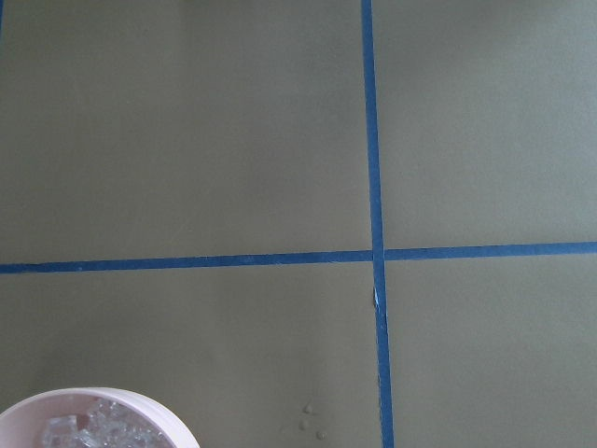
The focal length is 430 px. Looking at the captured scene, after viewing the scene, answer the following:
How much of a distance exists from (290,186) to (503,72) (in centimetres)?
22.8

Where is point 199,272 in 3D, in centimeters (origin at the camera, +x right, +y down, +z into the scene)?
(-9.6, 4.7, 41.3)

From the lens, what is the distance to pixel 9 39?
18.51 inches

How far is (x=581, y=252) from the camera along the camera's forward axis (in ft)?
1.246

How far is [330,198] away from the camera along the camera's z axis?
409mm

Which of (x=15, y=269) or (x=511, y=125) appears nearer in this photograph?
(x=511, y=125)

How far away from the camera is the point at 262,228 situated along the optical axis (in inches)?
16.24

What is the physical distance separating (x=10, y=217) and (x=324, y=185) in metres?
0.323

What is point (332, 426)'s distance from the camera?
0.382 m

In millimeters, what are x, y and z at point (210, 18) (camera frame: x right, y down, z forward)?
(-93, -212, 448)

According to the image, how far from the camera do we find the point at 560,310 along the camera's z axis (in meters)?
0.375

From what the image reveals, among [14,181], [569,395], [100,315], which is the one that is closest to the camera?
[569,395]

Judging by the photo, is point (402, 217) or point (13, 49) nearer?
point (402, 217)

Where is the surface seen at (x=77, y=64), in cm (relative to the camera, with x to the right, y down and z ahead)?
(-23.6, -16.8, 45.7)

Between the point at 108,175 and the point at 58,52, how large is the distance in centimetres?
15.2

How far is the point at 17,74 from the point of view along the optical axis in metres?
0.464

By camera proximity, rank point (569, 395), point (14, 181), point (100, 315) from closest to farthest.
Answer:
1. point (569, 395)
2. point (100, 315)
3. point (14, 181)

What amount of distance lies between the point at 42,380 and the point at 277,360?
0.757 feet

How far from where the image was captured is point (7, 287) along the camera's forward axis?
0.432 m

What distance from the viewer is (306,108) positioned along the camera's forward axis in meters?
0.424

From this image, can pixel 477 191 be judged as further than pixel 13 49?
No

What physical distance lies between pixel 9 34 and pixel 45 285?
281 millimetres

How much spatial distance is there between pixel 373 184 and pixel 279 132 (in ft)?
0.346
